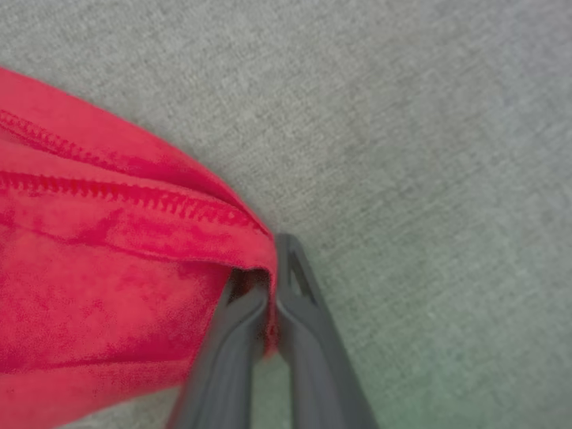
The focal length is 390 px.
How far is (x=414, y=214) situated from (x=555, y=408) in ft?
0.21

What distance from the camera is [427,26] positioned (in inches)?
4.61

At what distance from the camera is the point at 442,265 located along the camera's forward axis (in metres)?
0.11

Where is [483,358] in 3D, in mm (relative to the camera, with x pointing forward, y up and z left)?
(104, -39, -53)

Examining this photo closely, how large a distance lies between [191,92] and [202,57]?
0.01 meters

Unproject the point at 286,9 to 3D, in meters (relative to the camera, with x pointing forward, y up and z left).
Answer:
(0.118, 0.063, 0.000)

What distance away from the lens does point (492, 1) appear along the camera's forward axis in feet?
0.39

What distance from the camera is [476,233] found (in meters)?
0.11

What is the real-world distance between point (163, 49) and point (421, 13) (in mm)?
79

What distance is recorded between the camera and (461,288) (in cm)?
10.8

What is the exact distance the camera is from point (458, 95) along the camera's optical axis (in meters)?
0.12

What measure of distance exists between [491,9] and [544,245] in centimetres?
7.1

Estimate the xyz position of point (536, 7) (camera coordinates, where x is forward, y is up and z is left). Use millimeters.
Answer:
(117, 62, -75)

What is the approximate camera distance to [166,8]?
4.67 inches

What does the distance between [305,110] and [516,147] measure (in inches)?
2.41

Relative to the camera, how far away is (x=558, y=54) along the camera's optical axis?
115 millimetres

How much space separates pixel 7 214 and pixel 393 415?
4.87 inches

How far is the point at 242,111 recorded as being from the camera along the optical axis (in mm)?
115
